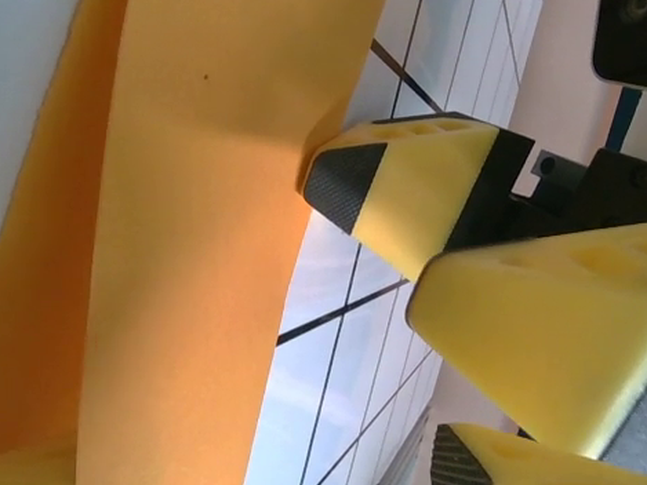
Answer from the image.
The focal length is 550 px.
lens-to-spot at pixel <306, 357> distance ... 206mm
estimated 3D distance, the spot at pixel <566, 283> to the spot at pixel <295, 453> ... 166mm
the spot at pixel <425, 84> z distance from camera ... 262mm
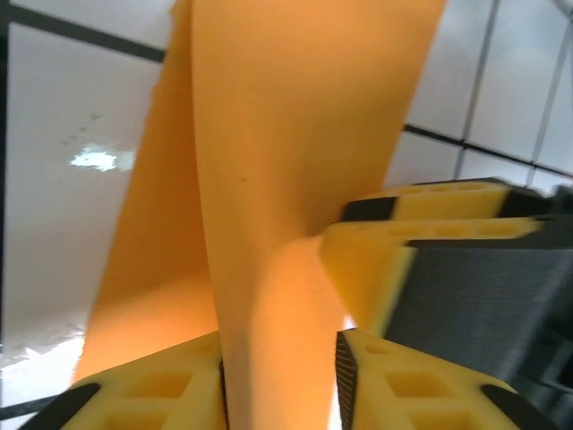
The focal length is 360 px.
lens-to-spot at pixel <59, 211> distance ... 91mm
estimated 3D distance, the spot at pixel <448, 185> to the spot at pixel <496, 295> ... 74mm
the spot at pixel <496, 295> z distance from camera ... 87mm
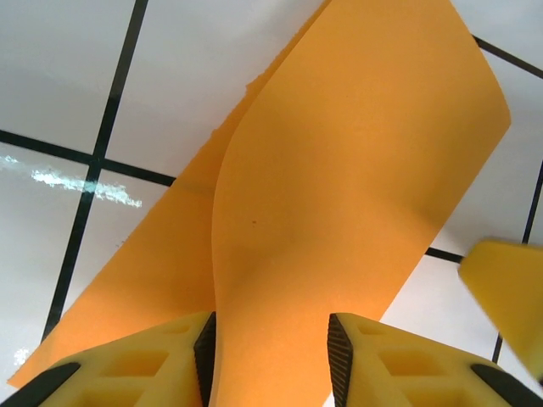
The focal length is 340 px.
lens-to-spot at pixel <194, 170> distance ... 124mm
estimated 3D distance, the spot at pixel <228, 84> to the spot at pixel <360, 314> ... 108mm
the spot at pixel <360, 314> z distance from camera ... 142mm
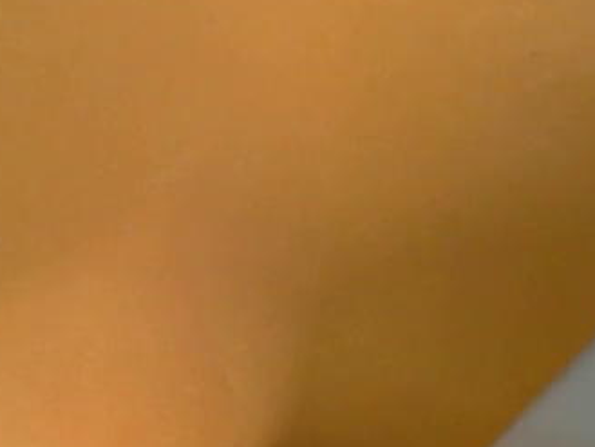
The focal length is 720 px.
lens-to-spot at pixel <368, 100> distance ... 76mm
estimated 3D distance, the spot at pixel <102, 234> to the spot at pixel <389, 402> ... 42mm
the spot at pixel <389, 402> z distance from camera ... 80mm
